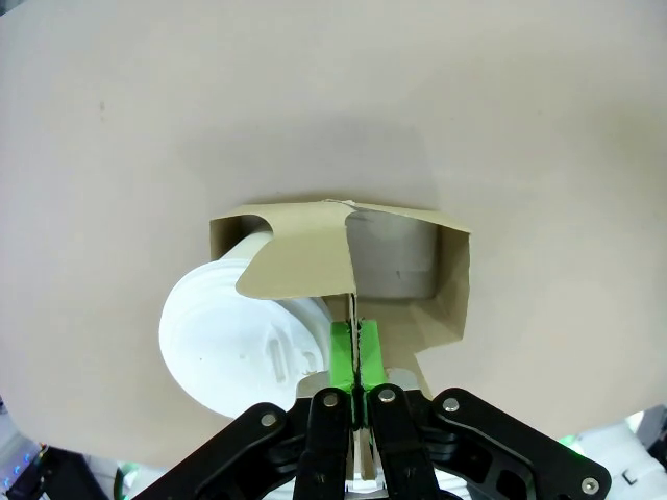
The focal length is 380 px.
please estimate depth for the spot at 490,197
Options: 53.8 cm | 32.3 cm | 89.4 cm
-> 32.3 cm
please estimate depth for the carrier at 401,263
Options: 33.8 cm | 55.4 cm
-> 33.8 cm
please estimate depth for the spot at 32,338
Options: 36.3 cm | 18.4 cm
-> 36.3 cm
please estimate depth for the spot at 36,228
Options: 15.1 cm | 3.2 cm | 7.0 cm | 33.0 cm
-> 33.0 cm
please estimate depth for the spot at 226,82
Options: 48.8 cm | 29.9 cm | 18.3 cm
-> 29.9 cm
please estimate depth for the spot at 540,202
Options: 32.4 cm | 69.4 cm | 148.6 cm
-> 32.4 cm
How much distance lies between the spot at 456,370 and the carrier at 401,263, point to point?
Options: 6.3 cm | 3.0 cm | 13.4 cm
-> 13.4 cm
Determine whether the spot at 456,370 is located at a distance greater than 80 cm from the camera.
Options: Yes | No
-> No
